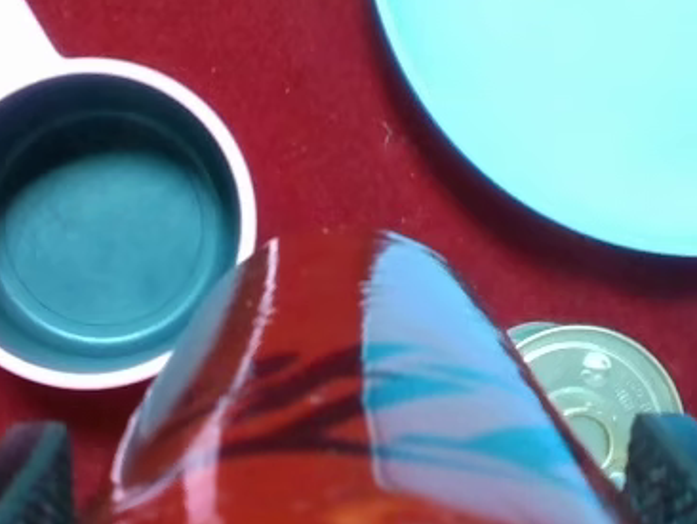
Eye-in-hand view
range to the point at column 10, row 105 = 31 centimetres
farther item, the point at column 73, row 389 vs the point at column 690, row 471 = the point at column 73, row 389
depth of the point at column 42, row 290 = 35 centimetres
